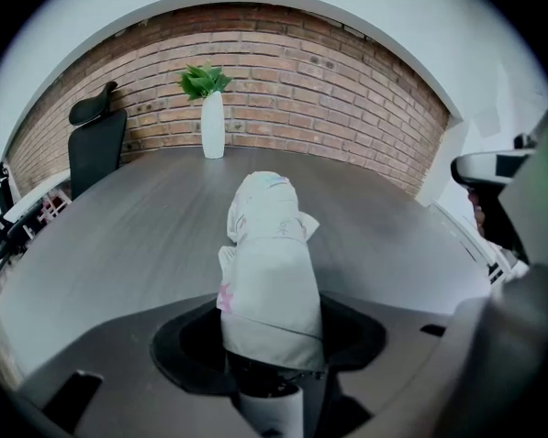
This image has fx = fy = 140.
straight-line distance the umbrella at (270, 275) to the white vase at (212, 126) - 45.6 cm.
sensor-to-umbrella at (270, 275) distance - 7.2 cm.
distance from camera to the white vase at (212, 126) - 35.4 cm.
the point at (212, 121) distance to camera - 34.4 cm.
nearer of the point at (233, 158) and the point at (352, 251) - The point at (352, 251).
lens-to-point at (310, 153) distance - 66.0 cm.
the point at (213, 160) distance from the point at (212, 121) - 12.0 cm.
